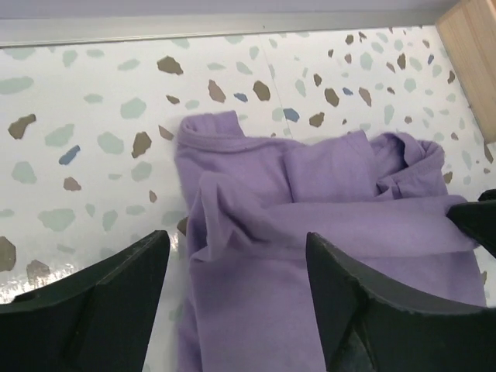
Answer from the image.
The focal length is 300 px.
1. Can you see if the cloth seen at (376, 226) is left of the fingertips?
no
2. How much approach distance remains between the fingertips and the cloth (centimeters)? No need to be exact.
approximately 4 centimeters
